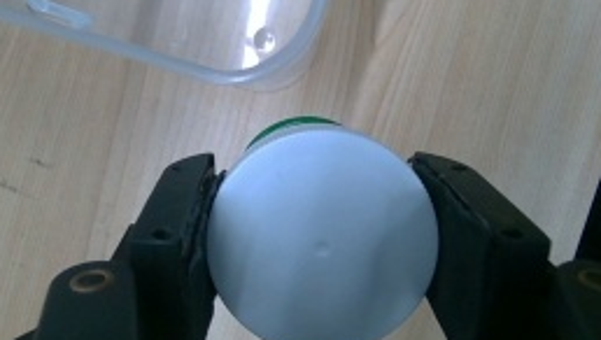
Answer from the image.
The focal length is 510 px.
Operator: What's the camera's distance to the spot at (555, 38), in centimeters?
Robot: It's roughly 26.6 cm from the lens.
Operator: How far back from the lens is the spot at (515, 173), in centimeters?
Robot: Looks like 27.1 cm.
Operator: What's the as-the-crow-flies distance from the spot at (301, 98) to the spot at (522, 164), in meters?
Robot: It comes to 0.120 m.
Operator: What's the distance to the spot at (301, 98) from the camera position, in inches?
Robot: 10.8 in, roughly.
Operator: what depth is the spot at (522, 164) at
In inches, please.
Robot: Somewhere near 10.6 in.
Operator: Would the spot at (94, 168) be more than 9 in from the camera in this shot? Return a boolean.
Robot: True
